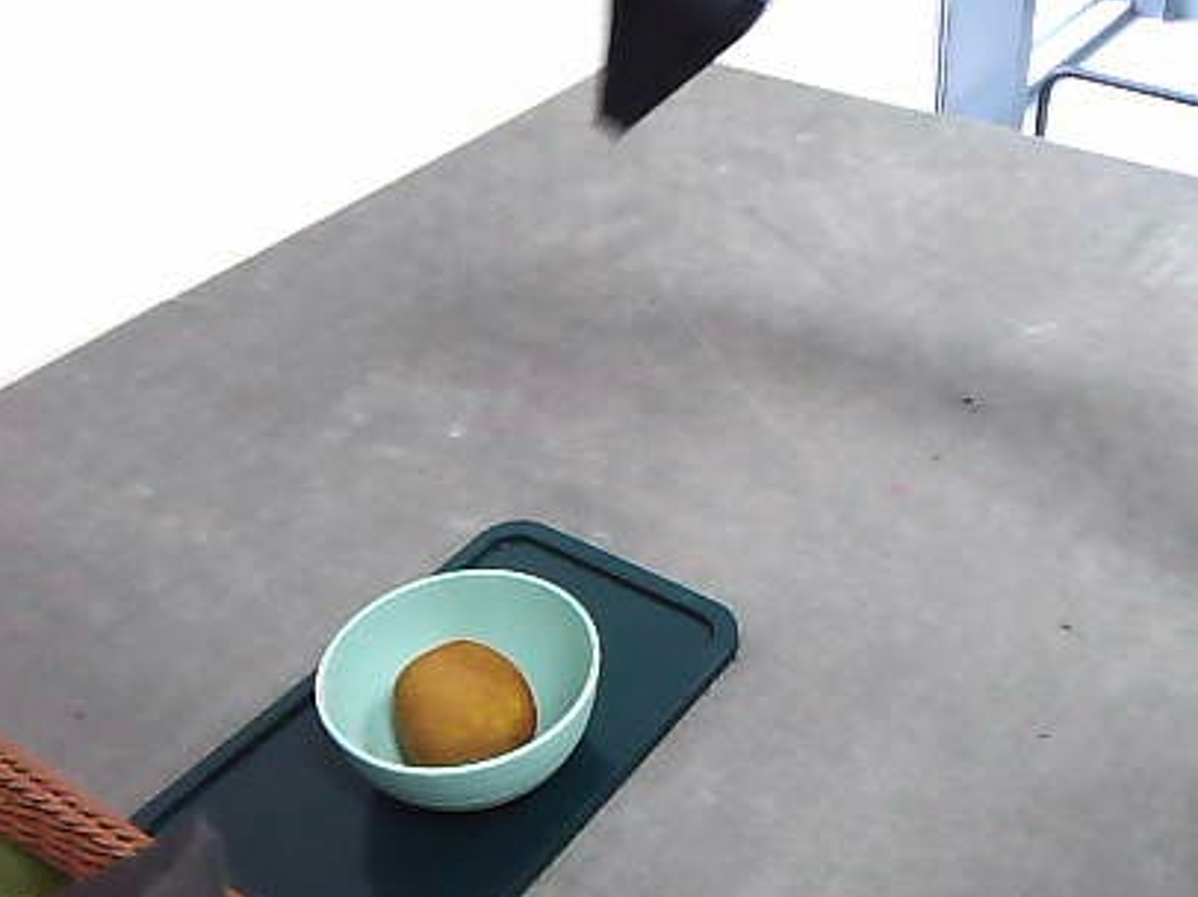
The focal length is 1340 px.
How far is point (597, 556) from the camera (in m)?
0.71
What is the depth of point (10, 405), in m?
0.84
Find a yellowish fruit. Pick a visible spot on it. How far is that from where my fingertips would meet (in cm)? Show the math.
Where the fingertips would meet: at (735, 854), depth ≈ 12.3 cm
Yellowish fruit: at (464, 703), depth ≈ 56.8 cm
Forward = object depth - fingertip depth = 56.8 - 12.3 = 44.5 cm
Right of the fingertips ≈ -11.1 cm
Down from the fingertips ≈ 4.3 cm
Total distance = √(forward² + right² + down²) = √(44.5² + (-11.1)² + 4.3²) = 46.1 cm
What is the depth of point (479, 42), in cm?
110.4
